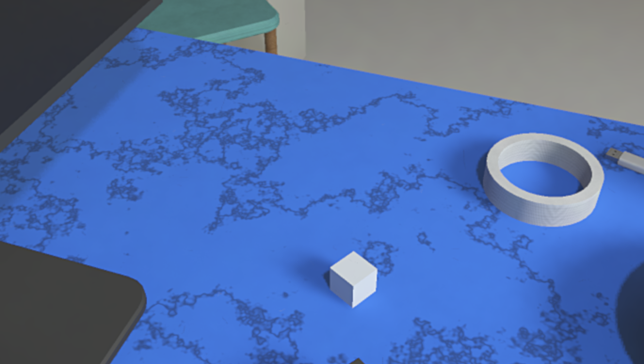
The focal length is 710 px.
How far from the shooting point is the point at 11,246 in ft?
1.82

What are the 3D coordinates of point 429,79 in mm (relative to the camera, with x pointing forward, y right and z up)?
(2235, 335, 319)

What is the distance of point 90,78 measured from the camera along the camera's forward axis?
2.489ft

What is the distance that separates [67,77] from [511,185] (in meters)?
0.35

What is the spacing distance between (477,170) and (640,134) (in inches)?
6.58

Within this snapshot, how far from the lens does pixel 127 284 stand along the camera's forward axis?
525 millimetres

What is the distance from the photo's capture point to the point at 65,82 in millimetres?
502

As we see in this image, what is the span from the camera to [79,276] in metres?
0.53

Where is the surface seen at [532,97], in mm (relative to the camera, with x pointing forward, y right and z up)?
(2157, 628, 253)

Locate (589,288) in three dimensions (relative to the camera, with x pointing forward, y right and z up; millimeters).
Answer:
(535, 199, -79)

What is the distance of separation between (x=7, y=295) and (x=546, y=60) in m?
2.09

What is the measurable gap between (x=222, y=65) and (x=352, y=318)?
0.37 meters

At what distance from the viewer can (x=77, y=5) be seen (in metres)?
0.50

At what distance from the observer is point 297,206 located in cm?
60.4

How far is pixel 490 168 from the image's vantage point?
0.60 metres

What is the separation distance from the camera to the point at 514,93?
2.17 metres
